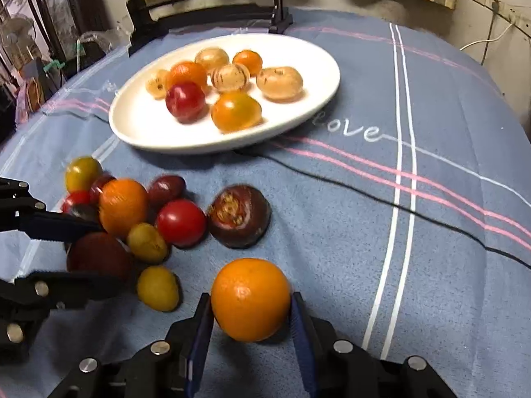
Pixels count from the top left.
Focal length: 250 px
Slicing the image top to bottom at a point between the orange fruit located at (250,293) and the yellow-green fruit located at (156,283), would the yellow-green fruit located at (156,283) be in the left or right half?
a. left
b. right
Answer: a
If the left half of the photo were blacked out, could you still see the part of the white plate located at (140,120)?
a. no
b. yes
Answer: a
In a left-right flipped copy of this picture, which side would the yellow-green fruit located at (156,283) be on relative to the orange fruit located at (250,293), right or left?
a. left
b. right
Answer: b
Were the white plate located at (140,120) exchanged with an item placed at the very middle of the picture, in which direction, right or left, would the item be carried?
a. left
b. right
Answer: a
